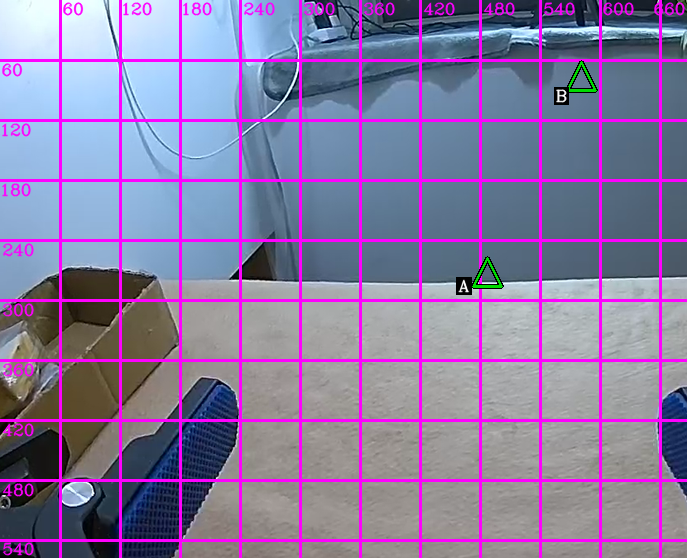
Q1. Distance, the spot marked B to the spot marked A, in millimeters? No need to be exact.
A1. 374

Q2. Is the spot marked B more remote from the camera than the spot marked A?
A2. No

